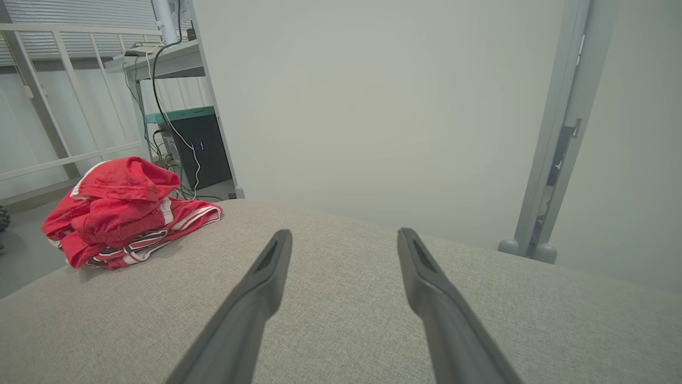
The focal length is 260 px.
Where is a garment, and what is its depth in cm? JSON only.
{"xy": [128, 211], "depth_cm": 34.2}
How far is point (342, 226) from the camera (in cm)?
44.0
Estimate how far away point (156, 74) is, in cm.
109.9
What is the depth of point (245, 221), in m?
0.478
